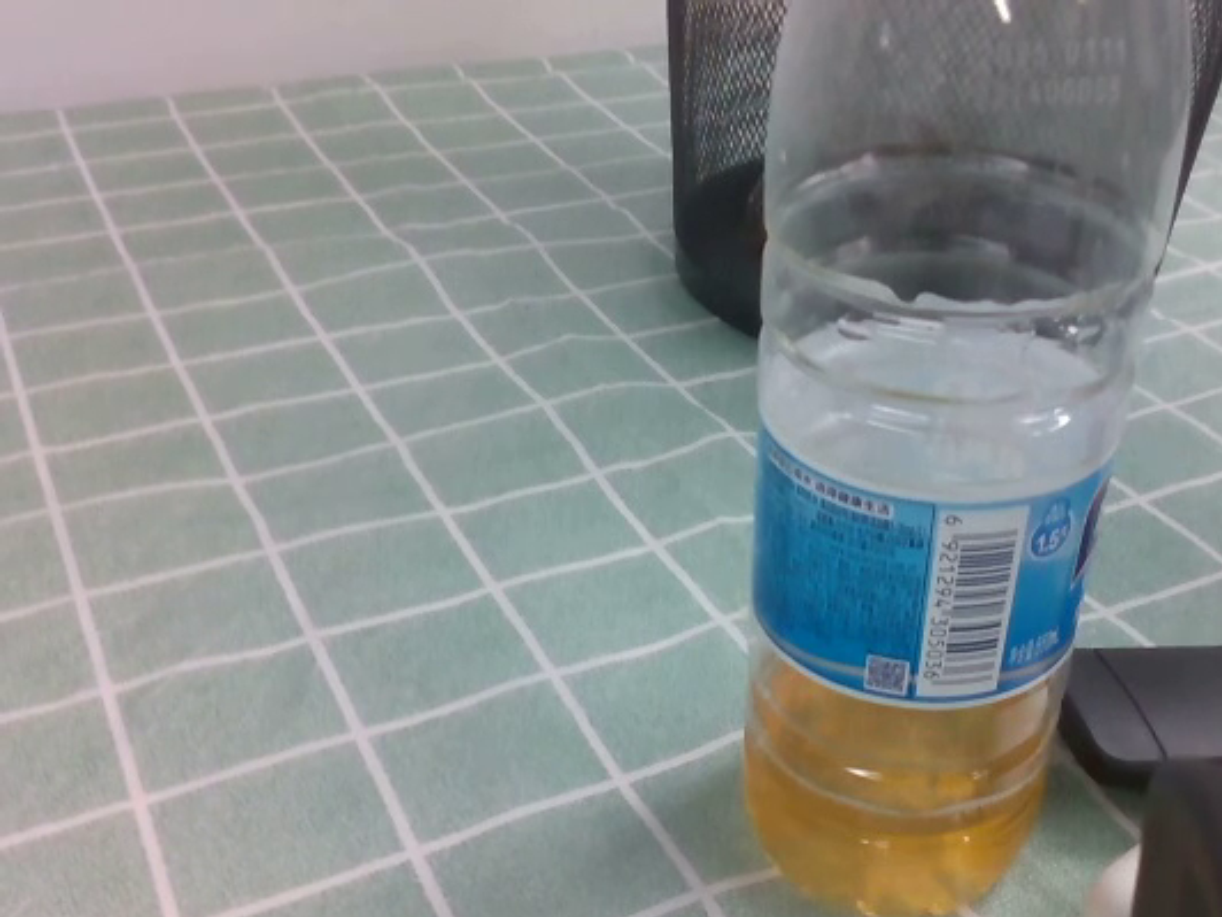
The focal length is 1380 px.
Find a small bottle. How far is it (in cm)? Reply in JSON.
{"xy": [972, 155], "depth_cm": 19.8}
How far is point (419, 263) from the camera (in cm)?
52.4
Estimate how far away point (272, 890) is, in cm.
28.2
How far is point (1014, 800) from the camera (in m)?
0.271
